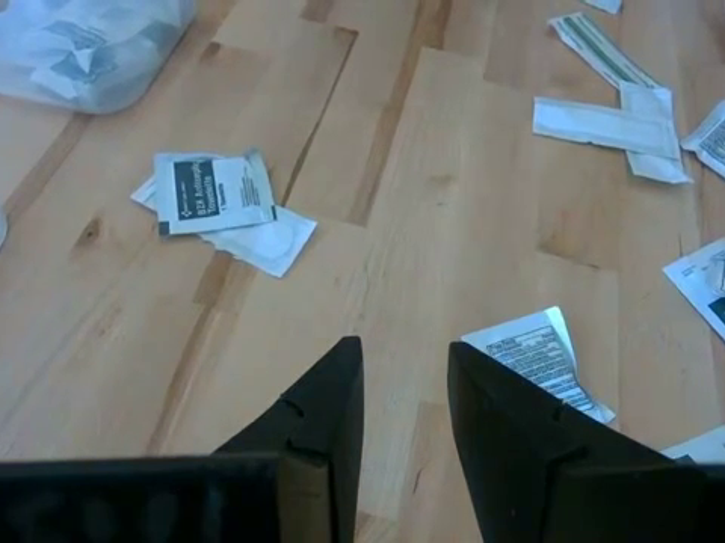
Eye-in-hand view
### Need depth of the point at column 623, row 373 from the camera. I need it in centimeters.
about 22.1 cm

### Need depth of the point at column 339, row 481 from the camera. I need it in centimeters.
about 6.8 cm

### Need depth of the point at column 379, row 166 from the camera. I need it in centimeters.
about 27.2 cm

